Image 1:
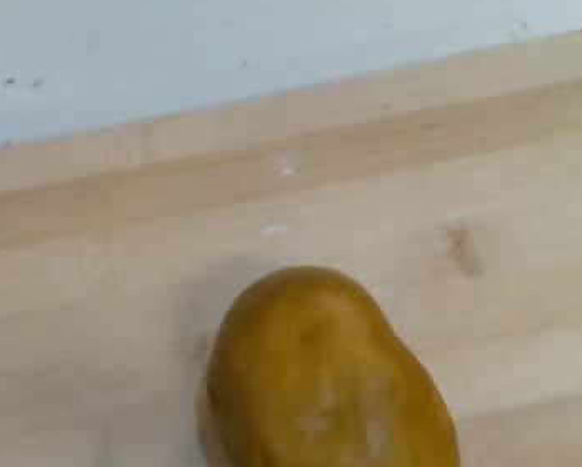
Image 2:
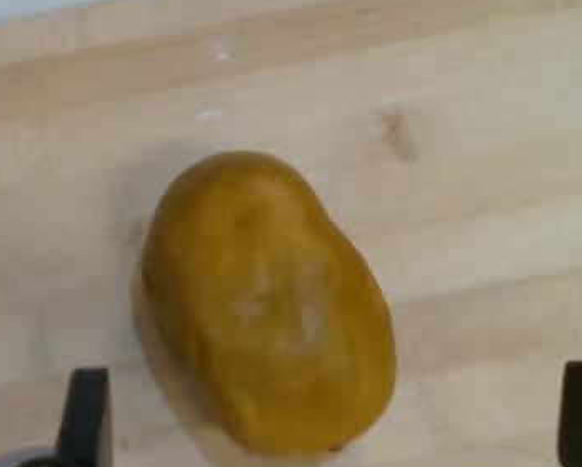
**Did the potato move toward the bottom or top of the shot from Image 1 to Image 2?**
Top.

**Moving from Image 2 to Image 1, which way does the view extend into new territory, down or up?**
Up.

